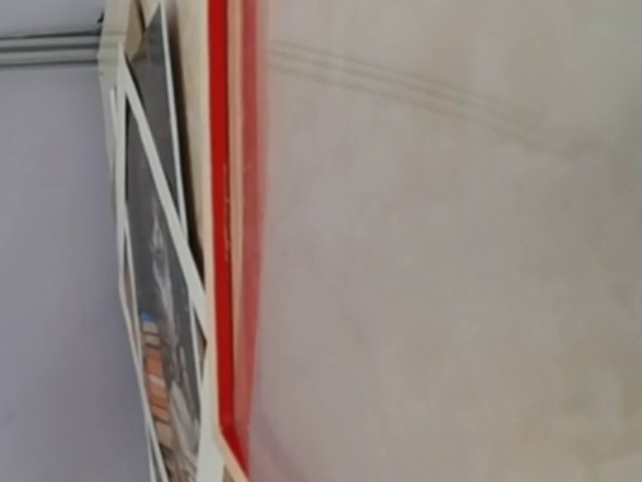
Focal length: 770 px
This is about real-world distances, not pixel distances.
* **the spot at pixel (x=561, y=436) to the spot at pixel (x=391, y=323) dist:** 3 inches
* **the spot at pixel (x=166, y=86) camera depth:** 19 inches
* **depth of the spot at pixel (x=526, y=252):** 6 inches
